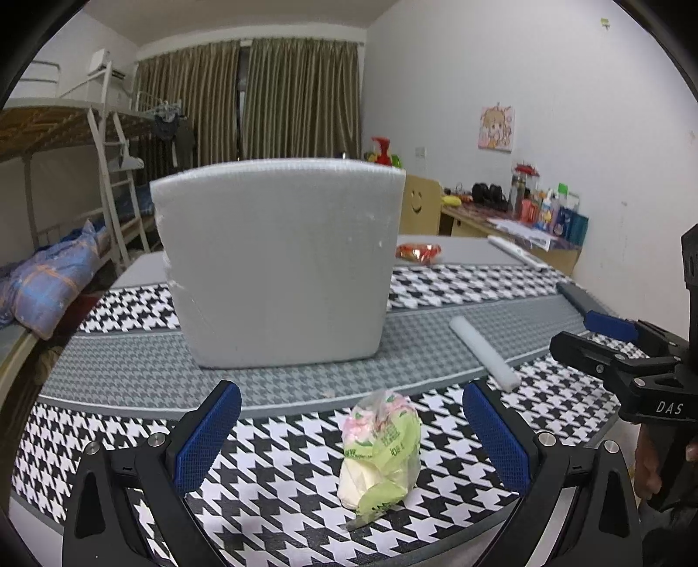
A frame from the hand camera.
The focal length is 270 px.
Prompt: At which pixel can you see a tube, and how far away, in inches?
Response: x=482, y=353, 9.5 inches

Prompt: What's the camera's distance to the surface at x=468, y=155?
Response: ~59.8 inches.

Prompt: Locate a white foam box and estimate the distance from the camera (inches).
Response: x=279, y=266, 6.9 inches

